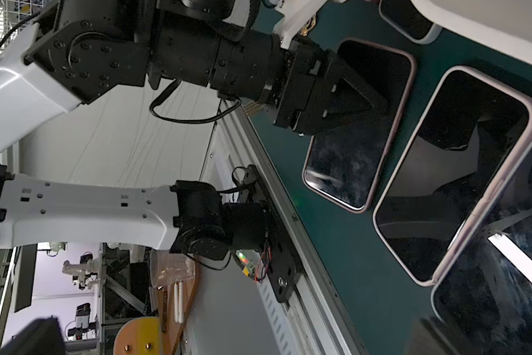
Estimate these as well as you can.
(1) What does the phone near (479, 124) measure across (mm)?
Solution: 72 mm
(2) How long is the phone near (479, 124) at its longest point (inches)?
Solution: Somewhere around 5.9 in.
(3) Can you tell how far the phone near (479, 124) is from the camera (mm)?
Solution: 263 mm, roughly.
